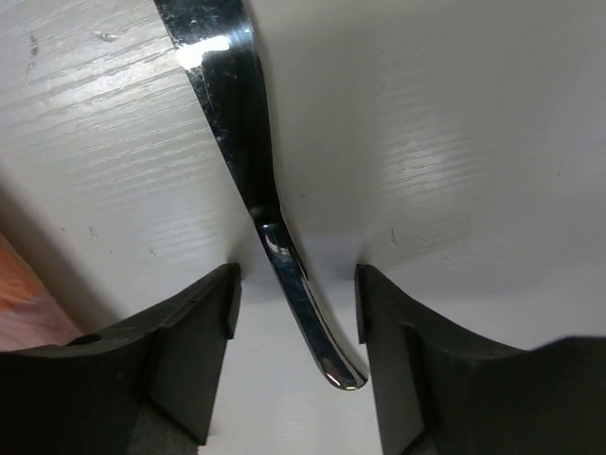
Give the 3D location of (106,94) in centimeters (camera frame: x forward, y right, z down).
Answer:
(11.0, -6.1, -3.9)

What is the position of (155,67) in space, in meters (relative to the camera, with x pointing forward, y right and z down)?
(0.106, -0.045, -0.045)

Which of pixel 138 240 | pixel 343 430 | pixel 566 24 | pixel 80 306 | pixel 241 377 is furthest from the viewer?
pixel 343 430

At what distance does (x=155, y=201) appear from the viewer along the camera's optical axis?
0.431 ft

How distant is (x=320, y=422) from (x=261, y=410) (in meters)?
0.035

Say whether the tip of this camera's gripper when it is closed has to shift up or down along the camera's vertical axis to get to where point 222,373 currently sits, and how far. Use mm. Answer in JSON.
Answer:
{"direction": "down", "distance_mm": 56}

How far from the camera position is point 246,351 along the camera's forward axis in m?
0.177

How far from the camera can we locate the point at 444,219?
0.135 m

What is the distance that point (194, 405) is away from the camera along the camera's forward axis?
10.0cm

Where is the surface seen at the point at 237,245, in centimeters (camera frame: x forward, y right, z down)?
(14.1, -2.8, 0.8)

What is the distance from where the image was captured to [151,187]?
12.8cm

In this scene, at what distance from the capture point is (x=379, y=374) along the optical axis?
0.357 feet

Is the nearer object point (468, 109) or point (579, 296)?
point (468, 109)

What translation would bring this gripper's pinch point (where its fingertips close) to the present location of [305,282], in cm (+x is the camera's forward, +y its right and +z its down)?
(-0.1, 0.3, 0.4)

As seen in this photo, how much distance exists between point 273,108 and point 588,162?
0.345 ft

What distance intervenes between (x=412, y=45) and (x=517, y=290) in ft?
0.360

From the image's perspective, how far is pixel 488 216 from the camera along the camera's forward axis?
13.4 cm

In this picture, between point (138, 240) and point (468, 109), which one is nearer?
point (468, 109)

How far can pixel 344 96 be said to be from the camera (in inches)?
4.36

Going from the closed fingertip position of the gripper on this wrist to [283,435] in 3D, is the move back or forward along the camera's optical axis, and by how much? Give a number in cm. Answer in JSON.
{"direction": "forward", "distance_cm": 7.2}

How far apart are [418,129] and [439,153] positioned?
0.012 metres

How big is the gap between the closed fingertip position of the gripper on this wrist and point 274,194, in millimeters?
37

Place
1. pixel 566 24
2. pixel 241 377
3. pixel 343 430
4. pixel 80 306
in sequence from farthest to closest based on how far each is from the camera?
pixel 343 430 → pixel 241 377 → pixel 80 306 → pixel 566 24

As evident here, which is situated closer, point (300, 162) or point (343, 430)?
point (300, 162)

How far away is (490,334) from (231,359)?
123 millimetres

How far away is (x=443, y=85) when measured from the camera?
109 millimetres

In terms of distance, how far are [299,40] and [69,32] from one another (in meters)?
0.063
